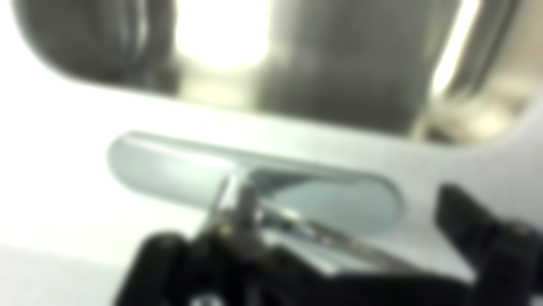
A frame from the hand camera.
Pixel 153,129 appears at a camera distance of 28.1 centimetres.
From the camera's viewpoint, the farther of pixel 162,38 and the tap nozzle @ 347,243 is pixel 162,38.
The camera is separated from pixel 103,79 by 32.0 centimetres.
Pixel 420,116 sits 36.4 centimetres from the camera.
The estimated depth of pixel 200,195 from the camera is 29.4 centimetres.
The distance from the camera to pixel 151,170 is 29.1 centimetres.
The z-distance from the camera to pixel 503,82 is 29.4 centimetres.
